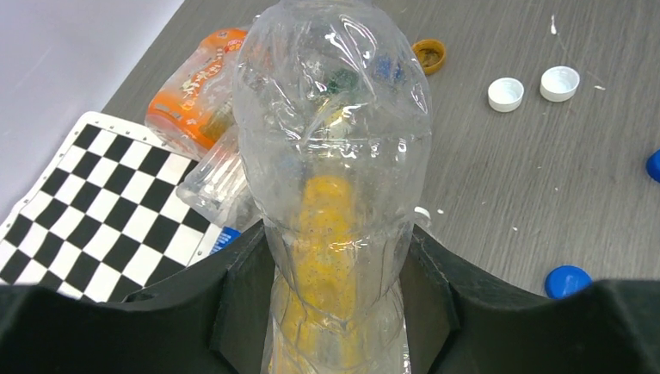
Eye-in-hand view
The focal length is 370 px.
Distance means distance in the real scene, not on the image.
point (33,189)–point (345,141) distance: 60 centimeters
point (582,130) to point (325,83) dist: 32 centimeters
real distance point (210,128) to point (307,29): 31 centimeters
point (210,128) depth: 38 centimeters
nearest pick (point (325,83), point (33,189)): point (325,83)
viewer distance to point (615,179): 29 centimeters
